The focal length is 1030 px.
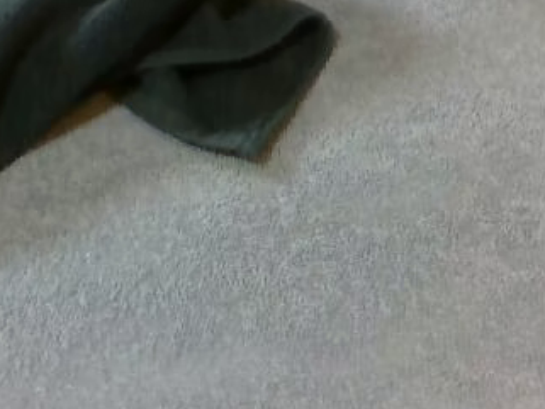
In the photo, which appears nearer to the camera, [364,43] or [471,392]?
[471,392]

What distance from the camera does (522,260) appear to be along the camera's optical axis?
0.39 metres

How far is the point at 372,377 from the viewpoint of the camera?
0.37 metres

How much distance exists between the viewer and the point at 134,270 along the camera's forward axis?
423 mm

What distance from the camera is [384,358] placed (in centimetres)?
37.3

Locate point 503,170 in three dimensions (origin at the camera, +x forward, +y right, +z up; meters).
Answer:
(0.421, 0.093, 0.014)

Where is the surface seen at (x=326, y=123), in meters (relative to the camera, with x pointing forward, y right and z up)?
(0.459, 0.024, 0.036)

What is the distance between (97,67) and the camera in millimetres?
475

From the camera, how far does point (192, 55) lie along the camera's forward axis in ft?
1.58

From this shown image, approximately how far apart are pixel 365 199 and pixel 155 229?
9.0 centimetres

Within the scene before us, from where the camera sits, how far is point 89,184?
462mm

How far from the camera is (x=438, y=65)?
0.47 metres

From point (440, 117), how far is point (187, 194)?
4.48 inches

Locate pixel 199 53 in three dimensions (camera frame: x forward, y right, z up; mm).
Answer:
(481, -34, 70)

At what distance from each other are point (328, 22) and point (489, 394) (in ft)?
0.70

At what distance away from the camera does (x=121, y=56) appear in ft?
1.56

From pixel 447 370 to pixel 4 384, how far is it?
16.8 centimetres

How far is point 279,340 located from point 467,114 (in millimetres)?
135

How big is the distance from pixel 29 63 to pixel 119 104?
4.6 centimetres
